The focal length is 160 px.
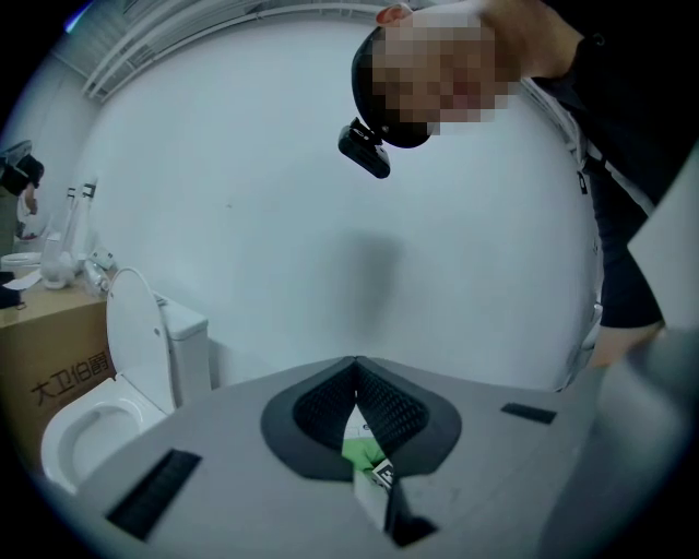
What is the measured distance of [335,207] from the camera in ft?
1.485

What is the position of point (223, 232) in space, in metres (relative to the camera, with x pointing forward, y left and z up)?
(0.434, 0.410, 0.147)

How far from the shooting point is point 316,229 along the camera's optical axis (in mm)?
454

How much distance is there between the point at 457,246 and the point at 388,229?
24.1 cm

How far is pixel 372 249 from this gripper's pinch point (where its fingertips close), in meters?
0.386

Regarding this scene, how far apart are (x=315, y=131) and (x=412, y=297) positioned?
0.623 metres

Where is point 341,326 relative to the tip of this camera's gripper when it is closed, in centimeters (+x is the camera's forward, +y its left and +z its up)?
(36.9, 4.2, -9.3)

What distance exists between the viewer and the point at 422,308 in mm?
488

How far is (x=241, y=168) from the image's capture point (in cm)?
42.0

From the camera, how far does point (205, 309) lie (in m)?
0.449

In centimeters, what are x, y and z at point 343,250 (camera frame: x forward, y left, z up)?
(46.3, 2.6, 7.9)

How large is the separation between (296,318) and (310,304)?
0.063 m

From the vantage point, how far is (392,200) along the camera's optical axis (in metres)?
0.461

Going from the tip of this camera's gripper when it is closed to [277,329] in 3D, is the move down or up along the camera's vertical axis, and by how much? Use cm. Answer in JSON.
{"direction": "down", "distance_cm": 10.4}

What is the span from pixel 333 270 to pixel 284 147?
0.431 metres

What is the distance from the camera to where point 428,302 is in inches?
19.20

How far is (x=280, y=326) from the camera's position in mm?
469

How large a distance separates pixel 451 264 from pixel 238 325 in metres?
0.717

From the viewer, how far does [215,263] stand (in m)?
0.440

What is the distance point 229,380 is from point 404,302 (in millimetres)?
689

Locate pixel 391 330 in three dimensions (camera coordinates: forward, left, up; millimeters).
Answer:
(487, -120, -161)

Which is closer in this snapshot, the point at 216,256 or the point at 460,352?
the point at 216,256

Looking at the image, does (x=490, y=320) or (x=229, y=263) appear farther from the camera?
(x=490, y=320)

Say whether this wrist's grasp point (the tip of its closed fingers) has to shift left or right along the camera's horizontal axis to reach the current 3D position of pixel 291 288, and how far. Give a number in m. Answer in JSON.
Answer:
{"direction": "left", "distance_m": 0.187}
